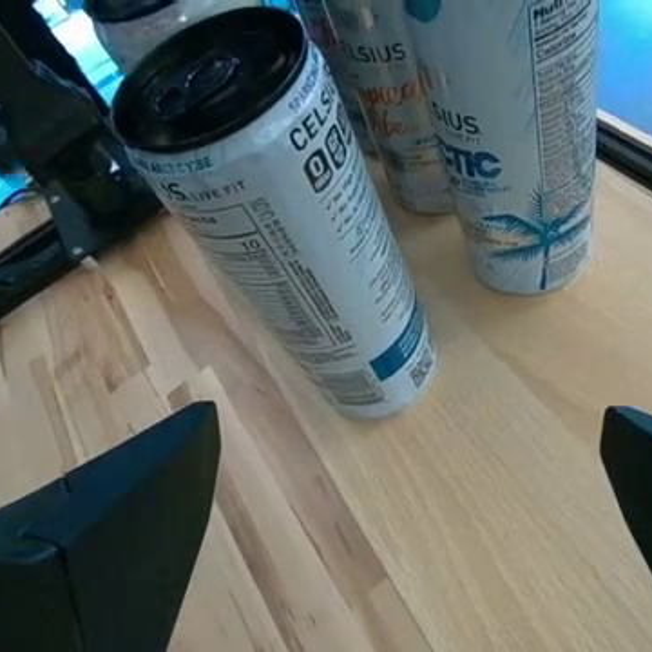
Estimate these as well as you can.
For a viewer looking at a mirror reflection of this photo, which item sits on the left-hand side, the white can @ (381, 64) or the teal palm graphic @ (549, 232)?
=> The teal palm graphic.
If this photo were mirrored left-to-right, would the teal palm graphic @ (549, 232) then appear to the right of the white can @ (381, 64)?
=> No.
